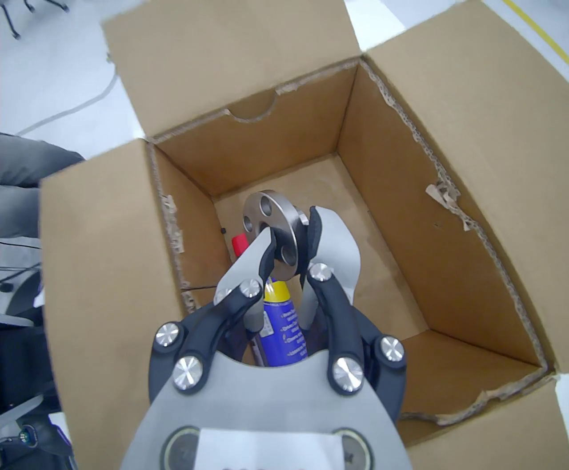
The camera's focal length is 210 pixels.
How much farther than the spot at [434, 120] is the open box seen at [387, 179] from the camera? 73mm
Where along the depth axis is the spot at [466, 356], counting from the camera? 183mm
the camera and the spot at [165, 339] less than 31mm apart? no
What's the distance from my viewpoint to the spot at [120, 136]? 1106mm
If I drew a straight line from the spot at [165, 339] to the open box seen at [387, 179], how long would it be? 253mm
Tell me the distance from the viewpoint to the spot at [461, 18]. 169mm
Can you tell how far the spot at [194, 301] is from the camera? 169mm
